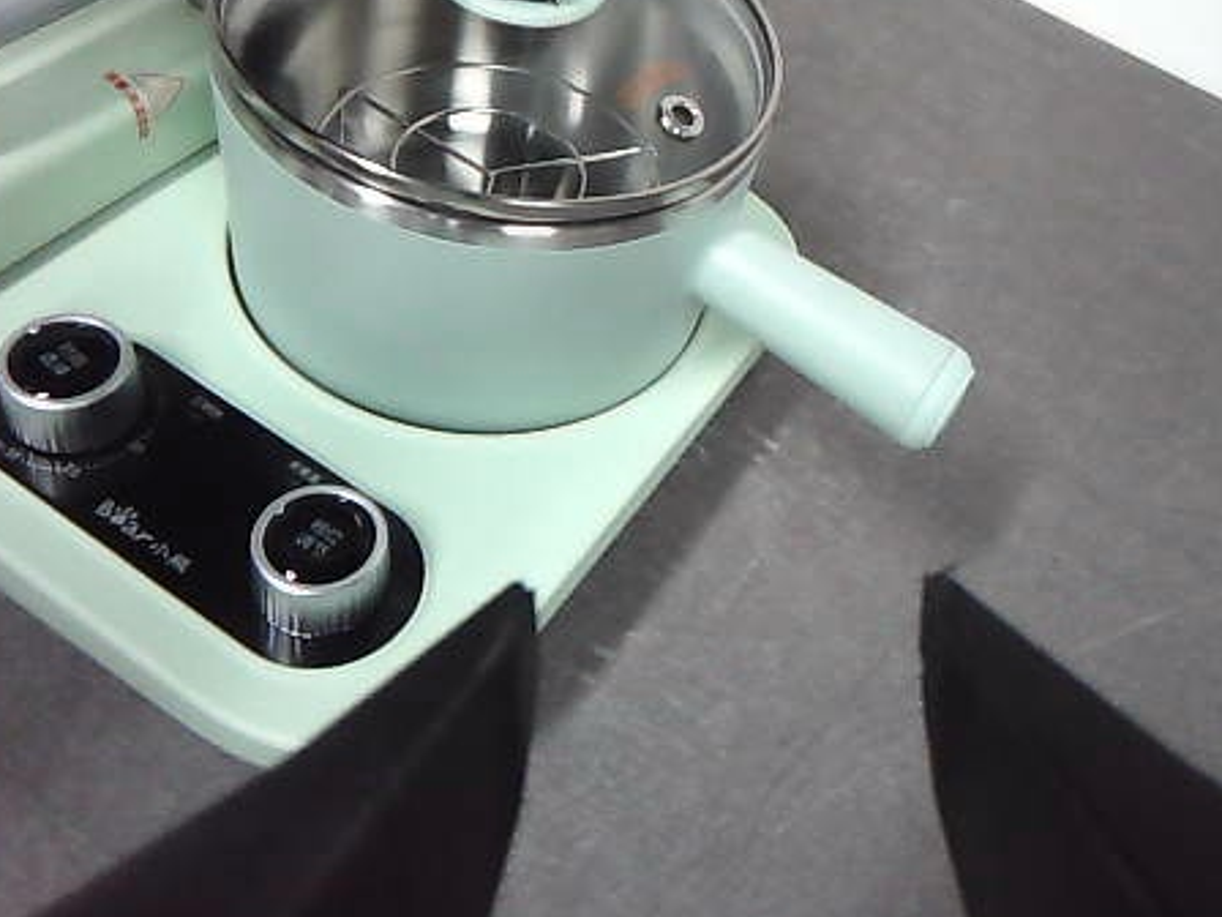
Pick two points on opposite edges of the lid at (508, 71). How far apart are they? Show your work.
Actual size ≈ 14.5 cm
Endpoints: (263, 126), (761, 16)
Size in pixels = √((761 - 263)² + (126 - 16)²) = 510 px
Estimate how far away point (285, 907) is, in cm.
7.0
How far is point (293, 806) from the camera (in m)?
0.081
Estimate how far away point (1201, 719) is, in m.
0.424
